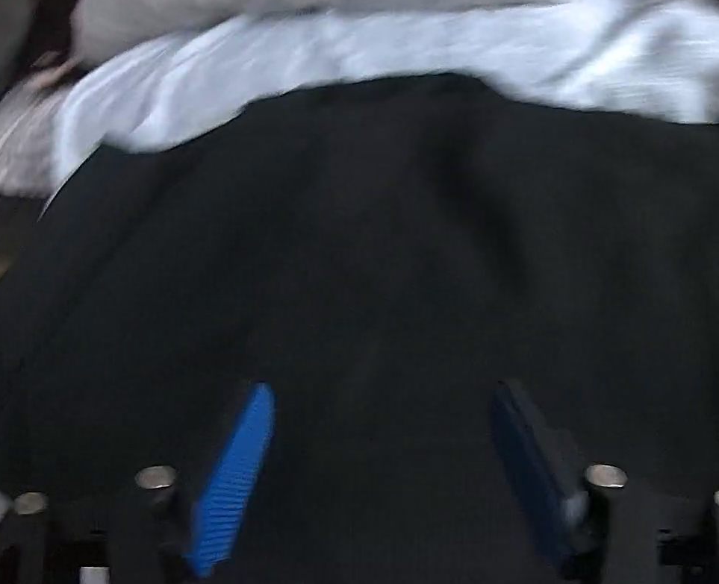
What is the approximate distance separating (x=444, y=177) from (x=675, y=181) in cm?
14.5

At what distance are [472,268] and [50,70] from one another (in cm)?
99.6

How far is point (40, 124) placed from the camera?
626mm

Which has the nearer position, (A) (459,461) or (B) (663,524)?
(B) (663,524)

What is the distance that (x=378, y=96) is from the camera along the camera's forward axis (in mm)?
332

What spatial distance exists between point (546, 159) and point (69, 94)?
718 mm

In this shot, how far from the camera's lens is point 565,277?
21.2 cm

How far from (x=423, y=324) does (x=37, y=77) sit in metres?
1.040

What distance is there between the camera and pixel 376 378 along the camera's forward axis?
0.681 feet

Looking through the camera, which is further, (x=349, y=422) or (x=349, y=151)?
(x=349, y=151)

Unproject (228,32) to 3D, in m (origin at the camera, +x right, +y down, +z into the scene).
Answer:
(-0.185, -0.352, 0.539)

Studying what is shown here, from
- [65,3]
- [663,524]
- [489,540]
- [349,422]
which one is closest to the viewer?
[663,524]

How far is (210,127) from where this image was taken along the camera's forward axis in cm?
47.7

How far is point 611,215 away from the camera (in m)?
0.223

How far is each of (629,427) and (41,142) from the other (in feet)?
2.832

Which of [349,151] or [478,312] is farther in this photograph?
[349,151]

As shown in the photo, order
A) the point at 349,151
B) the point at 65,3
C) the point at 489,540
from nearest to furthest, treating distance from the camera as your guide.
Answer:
the point at 489,540 < the point at 349,151 < the point at 65,3

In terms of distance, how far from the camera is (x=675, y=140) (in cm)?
24.1

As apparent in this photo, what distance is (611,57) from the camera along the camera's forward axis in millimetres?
349

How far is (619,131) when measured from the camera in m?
0.258

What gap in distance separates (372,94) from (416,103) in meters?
0.042

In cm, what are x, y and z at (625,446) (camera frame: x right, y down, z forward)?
(10.9, 6.6, 16.1)

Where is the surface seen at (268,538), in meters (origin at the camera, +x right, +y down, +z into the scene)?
(-0.040, 0.105, 0.174)
